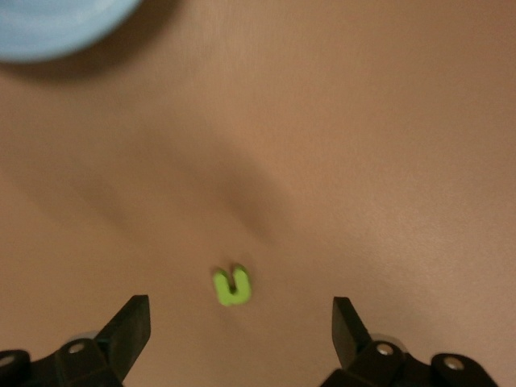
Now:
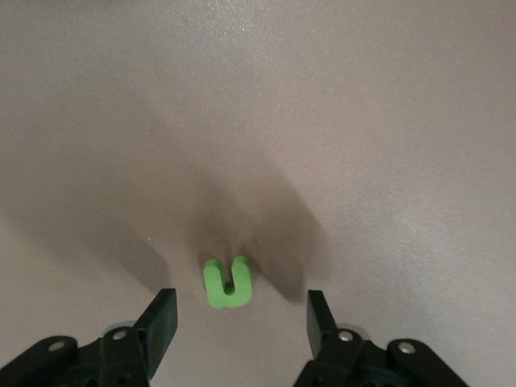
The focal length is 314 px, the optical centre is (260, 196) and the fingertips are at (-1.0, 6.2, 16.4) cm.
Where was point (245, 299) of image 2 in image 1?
[246, 297]
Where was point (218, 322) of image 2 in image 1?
[226, 316]
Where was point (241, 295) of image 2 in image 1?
[243, 294]
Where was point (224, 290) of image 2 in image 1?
[229, 291]
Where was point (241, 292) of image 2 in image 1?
[243, 292]
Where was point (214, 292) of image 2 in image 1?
[221, 293]
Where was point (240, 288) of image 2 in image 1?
[242, 289]
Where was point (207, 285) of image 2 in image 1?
[216, 288]
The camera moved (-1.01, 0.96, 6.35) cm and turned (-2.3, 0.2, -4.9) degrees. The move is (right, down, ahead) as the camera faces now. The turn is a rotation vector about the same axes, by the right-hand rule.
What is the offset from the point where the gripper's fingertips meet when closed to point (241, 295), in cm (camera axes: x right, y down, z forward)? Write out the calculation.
Match in image 1: (243, 294)
Lens distortion: small, but the parallax is too slight for a reliable depth
Depth by eye ≈ 15.5 cm
Right of the camera = (x - centre x) * depth / focal length = (241 - 260) * 15.5 / 314 = -0.9 cm
Down from the camera = (y - centre y) * depth / focal length = (295 - 196) * 15.5 / 314 = 4.9 cm
Offset = (right, down, depth) - fingertips = (-0.9, 4.9, 15.5) - (-1.0, 6.2, 16.4) = (0.1, -1.3, -0.9) cm
Is that point where the fingertips would close? maybe
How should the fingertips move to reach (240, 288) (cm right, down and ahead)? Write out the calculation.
Match in image 1: (242, 289)
Lens distortion: small, but the parallax is too slight for a reliable depth
Depth by eye ≈ 15.4 cm
Right of the camera = (x - centre x) * depth / focal length = (240 - 260) * 15.4 / 314 = -1.0 cm
Down from the camera = (y - centre y) * depth / focal length = (288 - 196) * 15.4 / 314 = 4.5 cm
Offset = (right, down, depth) - fingertips = (-1.0, 4.5, 15.4) - (-1.0, 6.2, 16.4) = (0.0, -1.7, -1.0) cm
Is that point where the fingertips would close? no
